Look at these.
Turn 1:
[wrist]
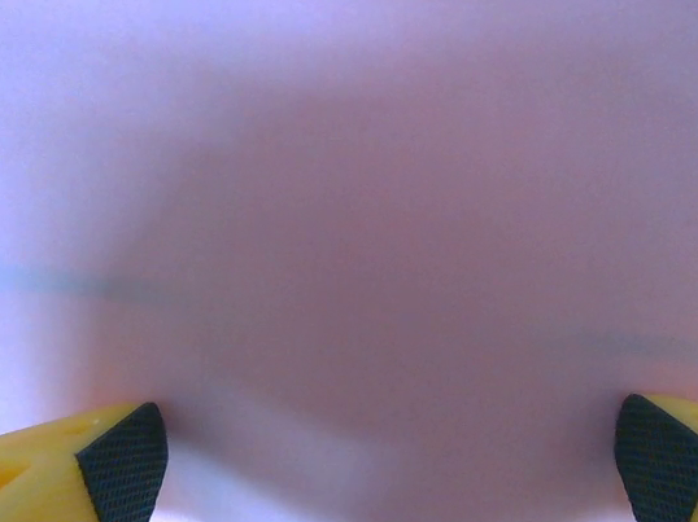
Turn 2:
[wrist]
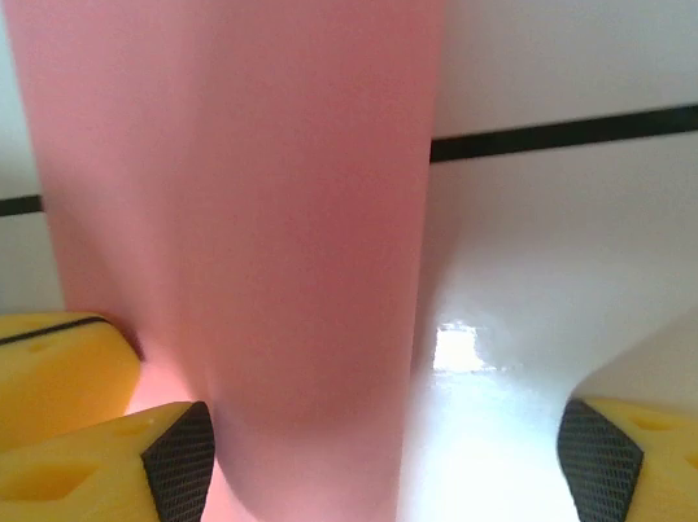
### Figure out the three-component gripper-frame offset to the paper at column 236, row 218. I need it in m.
left 0.028 metres / up 0.033 metres / forward 0.018 metres

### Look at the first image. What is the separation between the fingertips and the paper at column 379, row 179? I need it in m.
0.045 metres

